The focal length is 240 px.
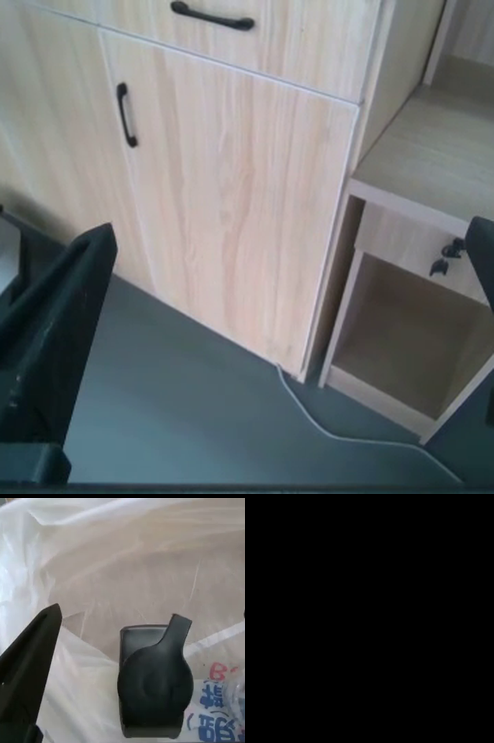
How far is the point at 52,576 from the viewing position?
218 mm

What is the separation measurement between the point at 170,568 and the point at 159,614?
0.159ft

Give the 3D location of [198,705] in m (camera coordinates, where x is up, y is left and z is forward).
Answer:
(-0.074, -0.066, 0.198)

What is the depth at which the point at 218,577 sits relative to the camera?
0.777ft

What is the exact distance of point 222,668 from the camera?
22.0cm

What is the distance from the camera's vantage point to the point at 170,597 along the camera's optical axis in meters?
0.238

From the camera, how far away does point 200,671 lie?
0.730ft

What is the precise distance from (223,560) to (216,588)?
3.0cm

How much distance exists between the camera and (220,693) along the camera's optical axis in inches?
7.74

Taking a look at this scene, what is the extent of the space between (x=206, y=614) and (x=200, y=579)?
36 millimetres

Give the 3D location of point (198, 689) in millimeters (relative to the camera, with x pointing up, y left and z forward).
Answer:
(-61, -67, 202)

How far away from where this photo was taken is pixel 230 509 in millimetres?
224

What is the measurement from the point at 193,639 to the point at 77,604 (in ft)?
0.393

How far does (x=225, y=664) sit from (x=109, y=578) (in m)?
0.140

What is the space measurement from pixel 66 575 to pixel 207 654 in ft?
0.509

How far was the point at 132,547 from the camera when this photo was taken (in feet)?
0.744

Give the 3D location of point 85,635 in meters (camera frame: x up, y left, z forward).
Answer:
(-0.014, 0.035, 0.234)

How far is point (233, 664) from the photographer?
8.61 inches
